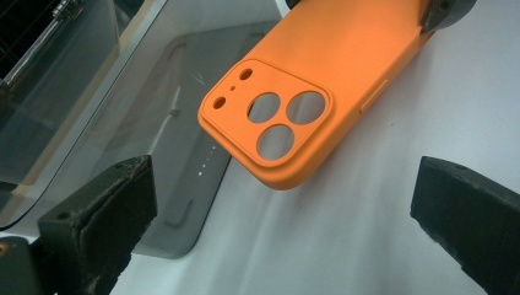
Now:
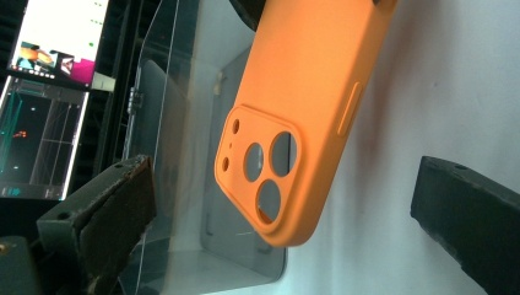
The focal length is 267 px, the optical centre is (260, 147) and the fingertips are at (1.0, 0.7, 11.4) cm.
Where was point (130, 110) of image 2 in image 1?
[58, 13]
